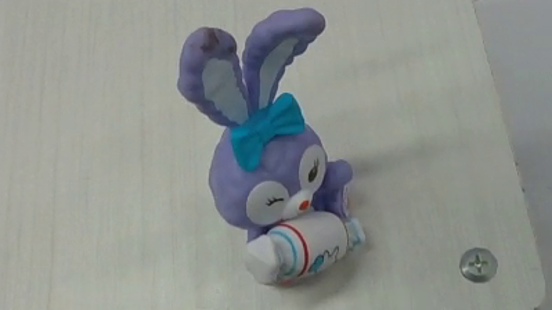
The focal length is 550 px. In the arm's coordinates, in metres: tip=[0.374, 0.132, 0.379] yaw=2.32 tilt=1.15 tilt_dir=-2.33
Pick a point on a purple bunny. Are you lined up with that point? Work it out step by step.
Purple bunny: at (270, 188)
Spot straight below the gripper: (340, 307)
Error right in the picture ≈ -0.012 m
Error up in the picture ≈ 0.026 m
Picture right, in the arm's axes = (cos(yaw), sin(yaw)) = (cos(2.32), sin(2.32)) = (-0.681, 0.732)
Picture up, in the arm's axes = (-sin(yaw), cos(yaw)) = (-0.732, -0.681)
Move = error right * picture right + error up * picture up = -0.012 * (-0.681, 0.732) + 0.026 * (-0.732, -0.681) = (-0.011, -0.026) m
New position = tip + move = (0.374, 0.132) + (-0.011, -0.026) = (0.363, 0.106) m
Distance to move = sqrt((-0.011)^2 + (-0.026)^2) = 0.028 m
Lined up (within 0.02 m)? 0.028 >= 0.02, so no
